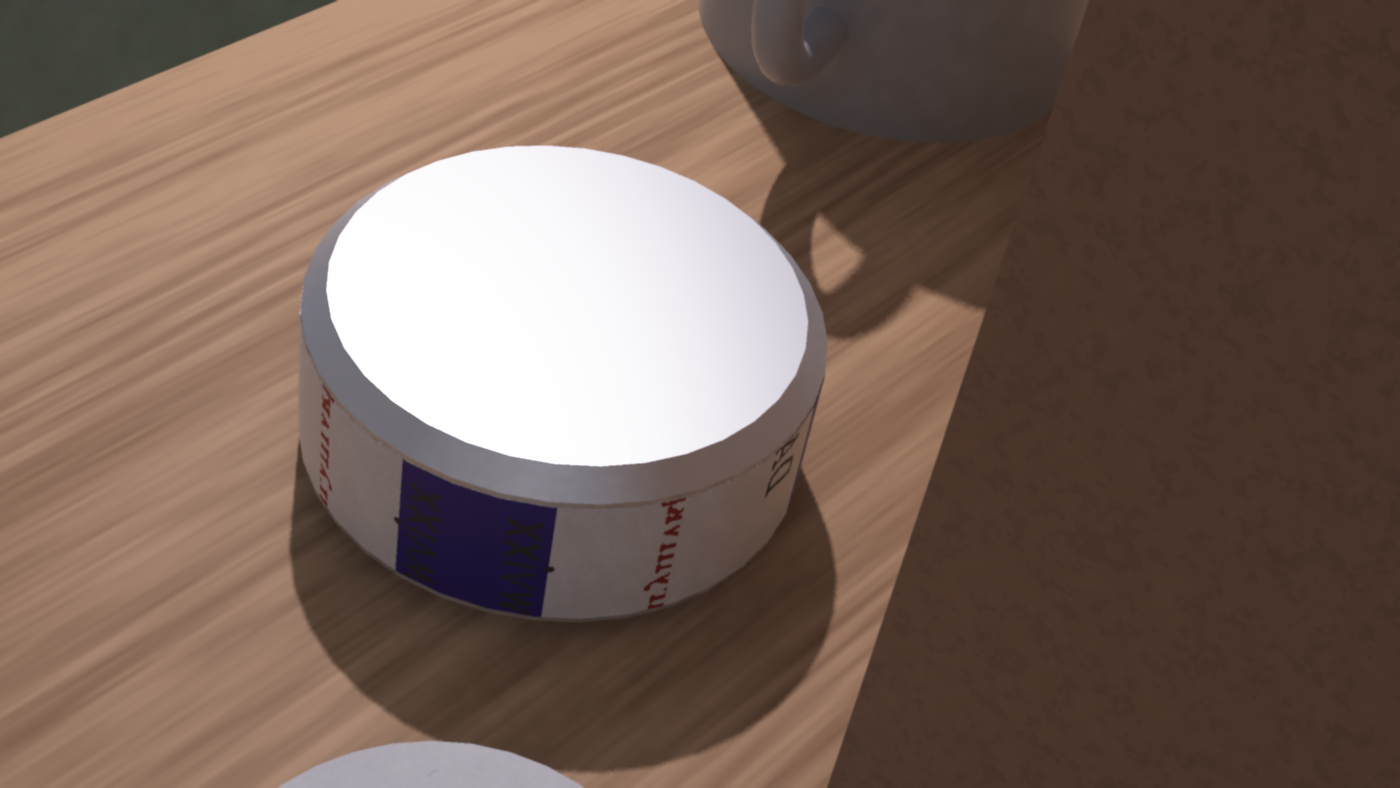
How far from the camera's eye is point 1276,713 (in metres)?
0.207

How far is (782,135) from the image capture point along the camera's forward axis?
16.33 inches

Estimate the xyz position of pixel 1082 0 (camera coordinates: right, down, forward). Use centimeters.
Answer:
(8.1, -8.3, 41.5)

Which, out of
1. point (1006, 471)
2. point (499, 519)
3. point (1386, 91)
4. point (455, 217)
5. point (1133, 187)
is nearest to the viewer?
point (1386, 91)

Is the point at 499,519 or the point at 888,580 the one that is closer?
the point at 499,519

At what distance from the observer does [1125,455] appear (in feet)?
0.667

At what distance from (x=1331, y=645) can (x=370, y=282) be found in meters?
0.166

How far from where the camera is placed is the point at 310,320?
1.001ft

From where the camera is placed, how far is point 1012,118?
0.425 meters

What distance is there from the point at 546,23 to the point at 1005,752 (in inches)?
9.50

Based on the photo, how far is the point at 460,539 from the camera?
0.295 m

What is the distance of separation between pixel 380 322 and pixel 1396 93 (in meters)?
0.175

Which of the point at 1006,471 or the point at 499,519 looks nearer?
the point at 1006,471

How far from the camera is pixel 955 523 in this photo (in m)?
0.224

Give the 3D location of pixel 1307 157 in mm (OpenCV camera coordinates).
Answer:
(54, -21, 174)

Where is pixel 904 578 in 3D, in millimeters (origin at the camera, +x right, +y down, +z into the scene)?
(24, 22, 234)

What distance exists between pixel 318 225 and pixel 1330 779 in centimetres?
22.7

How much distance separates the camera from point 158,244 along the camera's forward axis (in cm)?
36.1

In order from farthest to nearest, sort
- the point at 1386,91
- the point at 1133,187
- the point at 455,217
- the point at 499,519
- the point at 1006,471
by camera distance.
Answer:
the point at 455,217 > the point at 499,519 > the point at 1006,471 > the point at 1133,187 > the point at 1386,91

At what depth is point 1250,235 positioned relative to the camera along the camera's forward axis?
181 mm

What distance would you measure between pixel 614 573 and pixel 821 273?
0.105 metres

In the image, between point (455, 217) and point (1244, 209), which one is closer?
point (1244, 209)

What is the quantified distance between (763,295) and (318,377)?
73 millimetres
